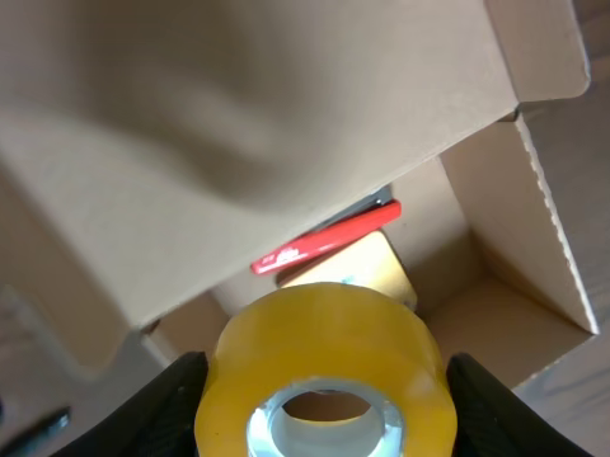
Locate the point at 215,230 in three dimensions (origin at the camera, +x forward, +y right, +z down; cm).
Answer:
(16.8, -3.6, 0.1)

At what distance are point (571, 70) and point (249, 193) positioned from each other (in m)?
0.132

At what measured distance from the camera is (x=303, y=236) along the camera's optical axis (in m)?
0.258

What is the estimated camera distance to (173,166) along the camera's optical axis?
16.0 cm

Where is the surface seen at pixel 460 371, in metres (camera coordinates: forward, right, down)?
(0.082, 0.031, 0.029)

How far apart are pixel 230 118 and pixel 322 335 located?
0.108m

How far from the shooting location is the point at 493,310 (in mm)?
272

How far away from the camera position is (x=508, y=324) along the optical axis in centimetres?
25.4

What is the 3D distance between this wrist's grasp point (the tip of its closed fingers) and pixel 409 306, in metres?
0.207

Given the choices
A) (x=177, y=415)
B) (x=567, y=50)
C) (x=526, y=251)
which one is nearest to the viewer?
(x=177, y=415)

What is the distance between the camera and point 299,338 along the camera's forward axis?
77 mm

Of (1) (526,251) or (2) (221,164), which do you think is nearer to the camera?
(2) (221,164)

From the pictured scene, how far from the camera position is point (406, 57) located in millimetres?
164

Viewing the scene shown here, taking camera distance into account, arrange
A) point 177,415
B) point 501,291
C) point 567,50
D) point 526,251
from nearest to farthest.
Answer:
point 177,415 < point 567,50 < point 526,251 < point 501,291

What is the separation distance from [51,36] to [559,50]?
184mm

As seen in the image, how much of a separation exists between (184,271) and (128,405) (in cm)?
10.4

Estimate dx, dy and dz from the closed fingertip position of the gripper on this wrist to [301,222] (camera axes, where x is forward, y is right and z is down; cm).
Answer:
(7.9, -0.4, -3.6)

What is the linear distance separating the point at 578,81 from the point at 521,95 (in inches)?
0.97

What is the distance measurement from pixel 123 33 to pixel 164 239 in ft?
0.248

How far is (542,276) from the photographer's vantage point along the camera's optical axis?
0.759 feet

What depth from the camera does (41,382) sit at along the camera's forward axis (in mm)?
279

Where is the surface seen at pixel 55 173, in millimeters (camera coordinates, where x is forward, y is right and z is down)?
(154, -91, -20)

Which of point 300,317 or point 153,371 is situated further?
point 153,371

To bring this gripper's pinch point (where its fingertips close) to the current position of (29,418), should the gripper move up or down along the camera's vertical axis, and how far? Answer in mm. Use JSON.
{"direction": "down", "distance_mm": 95}

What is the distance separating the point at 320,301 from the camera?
0.084m

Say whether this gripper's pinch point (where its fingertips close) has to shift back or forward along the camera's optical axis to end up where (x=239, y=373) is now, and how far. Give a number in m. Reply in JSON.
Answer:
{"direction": "back", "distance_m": 0.018}

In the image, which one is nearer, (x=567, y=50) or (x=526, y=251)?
(x=567, y=50)
